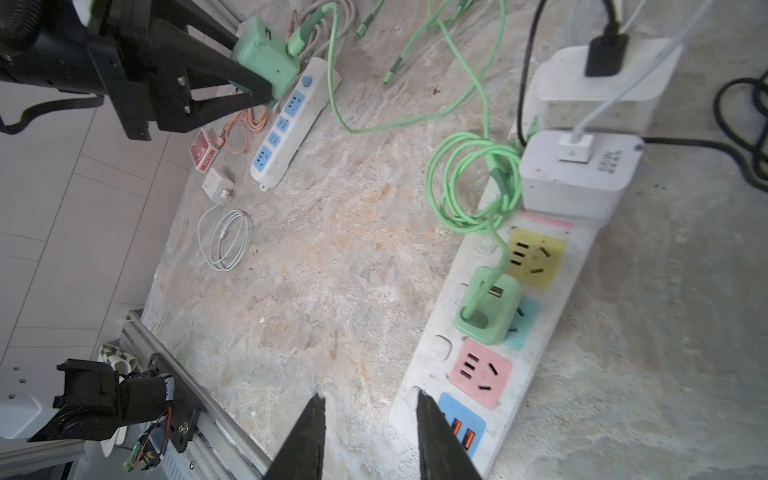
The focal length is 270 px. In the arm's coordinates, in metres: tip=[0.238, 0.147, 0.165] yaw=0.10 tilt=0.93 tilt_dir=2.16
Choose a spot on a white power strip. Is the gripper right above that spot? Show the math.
White power strip: at (308, 101)
Where the gripper would land: (467, 379)
Gap right in the picture ≈ -0.190 m
Gap up in the picture ≈ 0.341 m
Picture right, in the arm's axes = (cos(yaw), sin(yaw)) = (cos(0.10), sin(0.10)) = (0.995, 0.100)
Picture up, in the arm's axes = (-sin(yaw), cos(yaw)) = (-0.100, 0.995)
Move = gap right · picture right + gap up · picture up = -0.190 · (0.995, 0.100) + 0.341 · (-0.100, 0.995) = (-0.223, 0.320) m
Goal = tip + move = (0.238, 0.147) + (-0.223, 0.320) = (0.015, 0.467) m
Distance to move = √((-0.223)² + 0.320²) = 0.390 m
Lined up (within 0.02 m)? 0.390 ≥ 0.02, so no
